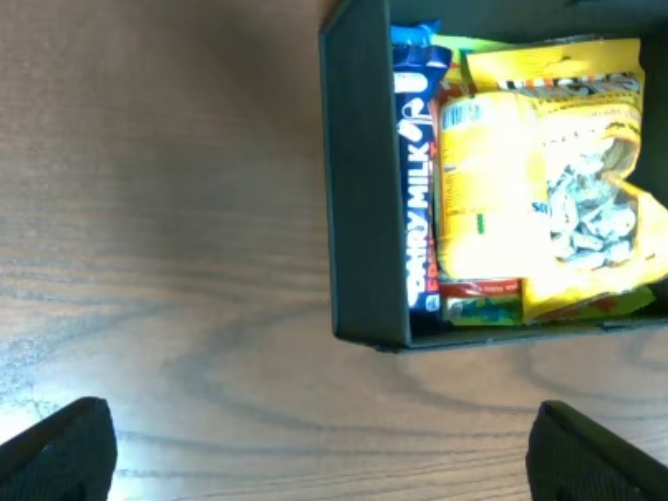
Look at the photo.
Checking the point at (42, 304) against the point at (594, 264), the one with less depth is the point at (42, 304).
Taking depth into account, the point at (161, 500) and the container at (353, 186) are 18.7 centimetres apart.
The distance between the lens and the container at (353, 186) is 28.3 centimetres.
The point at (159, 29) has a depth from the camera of 28.7 centimetres.
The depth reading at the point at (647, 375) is 39.0 centimetres.
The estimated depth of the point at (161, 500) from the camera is 27.1 centimetres.
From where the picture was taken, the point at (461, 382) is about 33.6 centimetres away.
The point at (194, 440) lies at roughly 27.8 centimetres from the camera.
